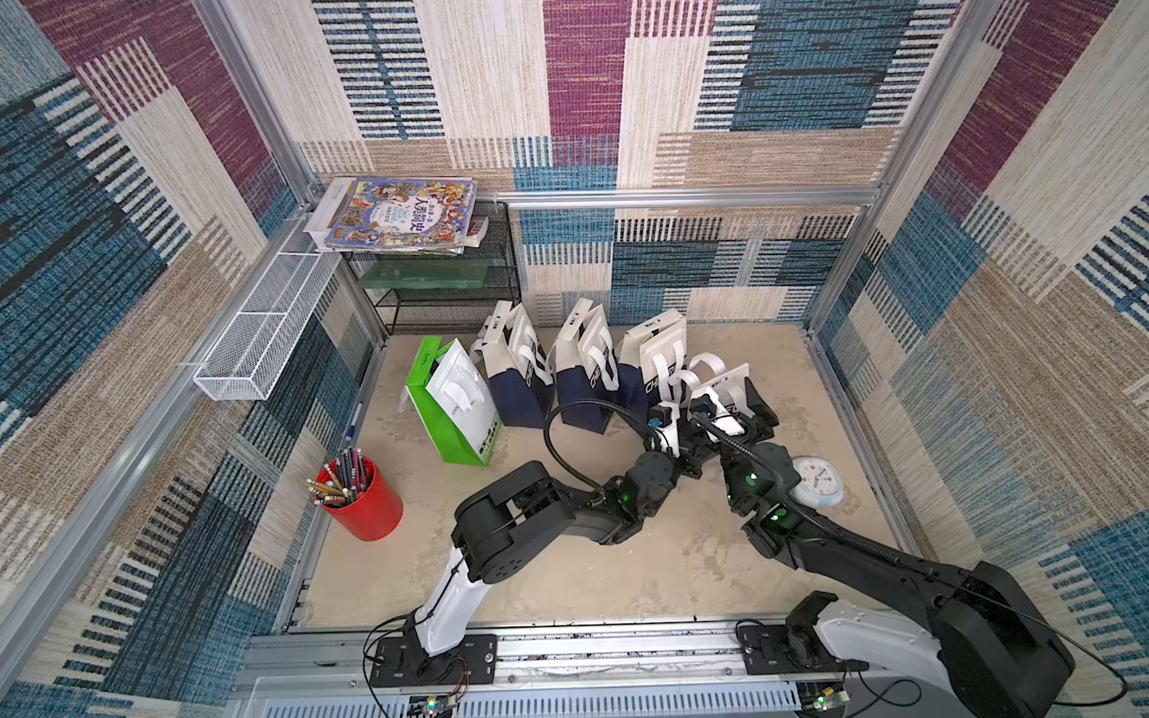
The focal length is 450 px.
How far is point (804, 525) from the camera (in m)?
0.60
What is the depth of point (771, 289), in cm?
119.6
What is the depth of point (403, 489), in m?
0.96
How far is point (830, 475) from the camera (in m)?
0.93
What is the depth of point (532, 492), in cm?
58.1
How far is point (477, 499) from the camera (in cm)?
54.8
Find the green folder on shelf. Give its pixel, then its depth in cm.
(406, 273), 100.3 cm
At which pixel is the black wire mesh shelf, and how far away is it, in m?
(408, 292), 1.159 m
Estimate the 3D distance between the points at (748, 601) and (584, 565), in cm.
29.9
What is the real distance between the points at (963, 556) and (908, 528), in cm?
13.5
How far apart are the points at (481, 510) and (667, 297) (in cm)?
83.8
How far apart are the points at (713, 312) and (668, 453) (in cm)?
65.5
